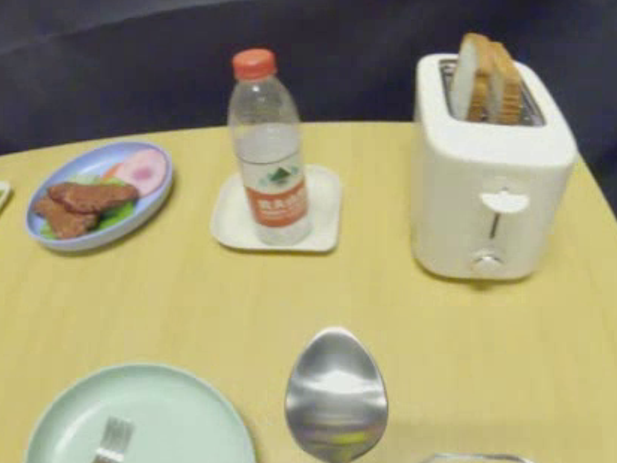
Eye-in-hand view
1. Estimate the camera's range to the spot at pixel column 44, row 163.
26.9 inches.
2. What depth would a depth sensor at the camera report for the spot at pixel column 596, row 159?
28.8 inches.
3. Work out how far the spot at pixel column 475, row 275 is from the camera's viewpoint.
16.4 inches.
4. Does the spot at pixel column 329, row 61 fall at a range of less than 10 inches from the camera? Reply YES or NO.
NO.
